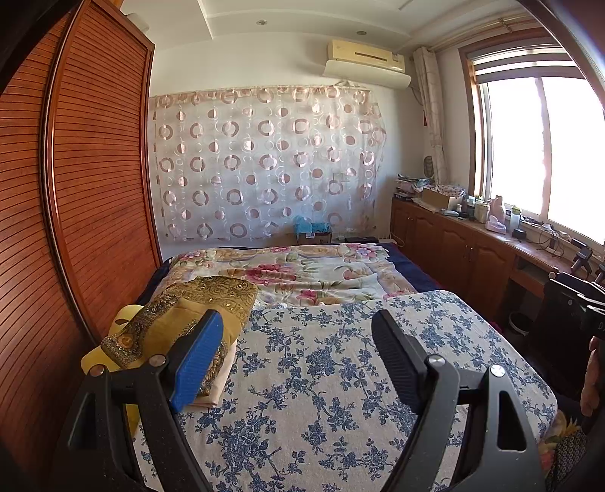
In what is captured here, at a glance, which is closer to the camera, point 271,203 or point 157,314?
point 157,314

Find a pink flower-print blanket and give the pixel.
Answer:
(302, 271)

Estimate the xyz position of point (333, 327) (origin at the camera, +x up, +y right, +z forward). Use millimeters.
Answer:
(-136, 69, 423)

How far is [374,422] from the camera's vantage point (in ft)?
0.756

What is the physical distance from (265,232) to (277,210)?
233mm

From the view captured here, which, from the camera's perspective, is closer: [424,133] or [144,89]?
[144,89]

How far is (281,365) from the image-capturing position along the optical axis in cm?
33.8

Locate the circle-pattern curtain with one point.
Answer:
(264, 163)

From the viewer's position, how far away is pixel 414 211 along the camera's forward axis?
186.9 centimetres

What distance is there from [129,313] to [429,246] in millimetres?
1968

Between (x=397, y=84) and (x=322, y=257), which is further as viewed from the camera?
(x=397, y=84)

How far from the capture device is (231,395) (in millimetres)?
279

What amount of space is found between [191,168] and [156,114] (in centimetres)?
67.2

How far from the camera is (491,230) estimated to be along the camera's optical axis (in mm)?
1171

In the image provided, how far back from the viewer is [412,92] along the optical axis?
1803mm

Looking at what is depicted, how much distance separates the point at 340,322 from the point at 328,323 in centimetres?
2.4

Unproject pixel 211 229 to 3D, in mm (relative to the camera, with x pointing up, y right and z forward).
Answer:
(237, -777, 2028)

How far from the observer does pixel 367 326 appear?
0.420 meters

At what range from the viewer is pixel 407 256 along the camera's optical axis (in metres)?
2.030
